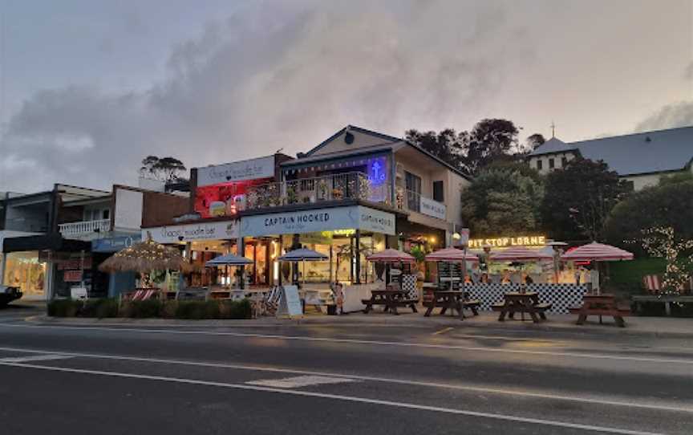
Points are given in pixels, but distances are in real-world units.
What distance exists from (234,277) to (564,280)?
17557 millimetres

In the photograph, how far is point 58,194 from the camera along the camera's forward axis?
3797cm

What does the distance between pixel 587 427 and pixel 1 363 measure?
33.3ft

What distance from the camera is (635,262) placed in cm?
2781

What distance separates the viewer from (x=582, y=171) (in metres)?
41.2

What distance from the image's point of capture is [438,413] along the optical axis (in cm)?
599

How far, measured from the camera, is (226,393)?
712 cm

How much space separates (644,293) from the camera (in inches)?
922

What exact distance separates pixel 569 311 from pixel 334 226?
9864 mm

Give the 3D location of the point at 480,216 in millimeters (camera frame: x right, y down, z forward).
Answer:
(8460, -76, 33656)

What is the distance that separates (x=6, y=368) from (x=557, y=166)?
79446 mm

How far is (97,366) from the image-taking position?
956 centimetres

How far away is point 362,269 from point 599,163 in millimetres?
26406

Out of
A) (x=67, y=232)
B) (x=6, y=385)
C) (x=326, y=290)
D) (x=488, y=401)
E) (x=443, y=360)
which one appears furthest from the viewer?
(x=67, y=232)

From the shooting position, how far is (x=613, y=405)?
644cm

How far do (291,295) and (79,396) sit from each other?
524 inches

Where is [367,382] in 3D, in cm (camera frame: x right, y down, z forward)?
(31, 242, 785)

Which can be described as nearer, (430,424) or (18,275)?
(430,424)

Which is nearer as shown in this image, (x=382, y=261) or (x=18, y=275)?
(x=382, y=261)

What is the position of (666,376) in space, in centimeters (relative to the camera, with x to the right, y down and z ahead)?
(500, 249, 836)

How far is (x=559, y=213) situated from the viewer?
39406 mm

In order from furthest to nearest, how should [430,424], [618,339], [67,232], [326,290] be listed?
[67,232] > [326,290] > [618,339] > [430,424]

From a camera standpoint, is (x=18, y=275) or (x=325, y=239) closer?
(x=325, y=239)
